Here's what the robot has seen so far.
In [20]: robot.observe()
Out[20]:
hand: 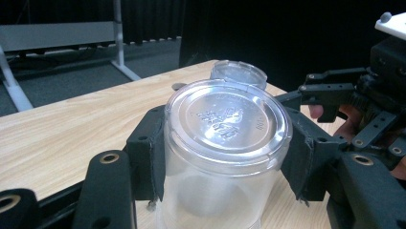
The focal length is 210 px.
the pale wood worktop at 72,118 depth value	36.4 centimeters
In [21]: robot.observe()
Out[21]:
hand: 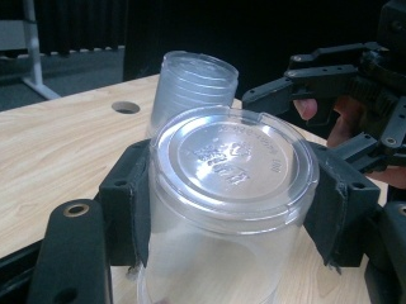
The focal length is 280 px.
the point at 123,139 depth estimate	41.2 centimeters
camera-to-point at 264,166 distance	7.4 centimeters
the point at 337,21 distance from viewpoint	82.3 centimeters
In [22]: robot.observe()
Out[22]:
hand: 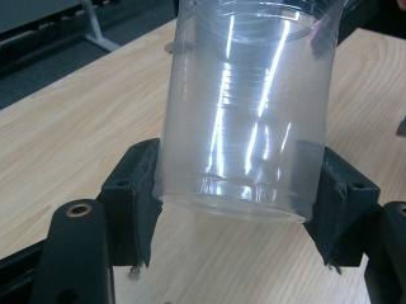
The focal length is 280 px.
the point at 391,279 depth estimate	6.6 centimeters
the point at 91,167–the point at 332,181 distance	27.8 centimeters
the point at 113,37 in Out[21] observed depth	253.4 centimeters
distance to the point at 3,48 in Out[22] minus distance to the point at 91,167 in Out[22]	142.2 centimeters
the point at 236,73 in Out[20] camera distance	18.1 centimeters
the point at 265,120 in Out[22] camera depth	7.8 centimeters
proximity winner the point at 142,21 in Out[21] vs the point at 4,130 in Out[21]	The point at 4,130 in Out[21]
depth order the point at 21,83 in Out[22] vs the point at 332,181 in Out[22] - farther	The point at 21,83 in Out[22]
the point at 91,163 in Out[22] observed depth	31.1 centimeters
